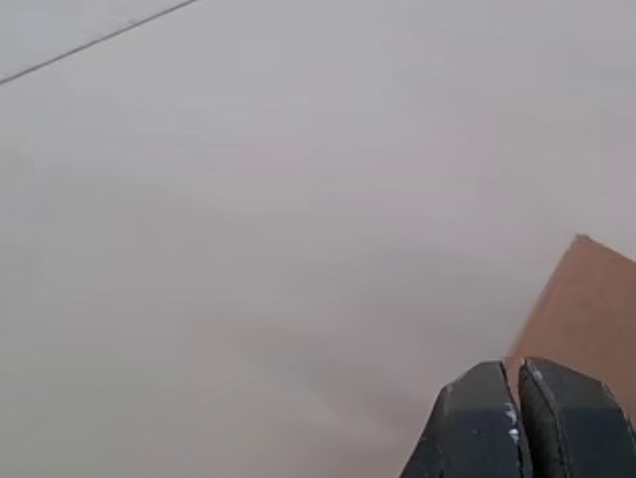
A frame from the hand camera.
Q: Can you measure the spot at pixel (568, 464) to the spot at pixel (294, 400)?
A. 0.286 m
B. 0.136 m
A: B
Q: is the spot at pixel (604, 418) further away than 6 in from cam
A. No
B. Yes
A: A
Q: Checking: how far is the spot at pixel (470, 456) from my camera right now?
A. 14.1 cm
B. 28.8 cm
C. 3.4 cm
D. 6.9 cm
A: D
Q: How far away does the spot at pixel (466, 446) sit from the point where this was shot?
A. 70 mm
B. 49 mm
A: A
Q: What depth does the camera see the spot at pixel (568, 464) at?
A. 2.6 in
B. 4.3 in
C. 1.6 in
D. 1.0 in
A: A
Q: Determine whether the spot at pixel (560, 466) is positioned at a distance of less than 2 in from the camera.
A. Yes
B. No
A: B
